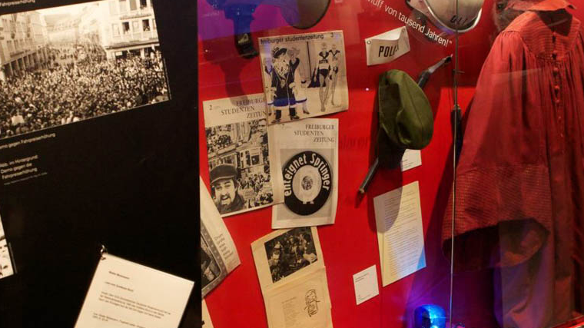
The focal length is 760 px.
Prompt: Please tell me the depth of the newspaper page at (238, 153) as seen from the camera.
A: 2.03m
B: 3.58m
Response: A

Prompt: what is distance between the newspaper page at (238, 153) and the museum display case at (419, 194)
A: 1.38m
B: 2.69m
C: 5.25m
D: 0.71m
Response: D

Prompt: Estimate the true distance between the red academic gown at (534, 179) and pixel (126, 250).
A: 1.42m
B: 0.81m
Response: A

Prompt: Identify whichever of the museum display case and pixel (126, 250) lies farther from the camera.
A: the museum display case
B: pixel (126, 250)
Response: A

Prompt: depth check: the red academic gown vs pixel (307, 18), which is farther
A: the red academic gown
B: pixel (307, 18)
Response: A

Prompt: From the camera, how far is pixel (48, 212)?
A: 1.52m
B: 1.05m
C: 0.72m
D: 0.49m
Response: A

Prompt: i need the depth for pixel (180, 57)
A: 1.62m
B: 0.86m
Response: A

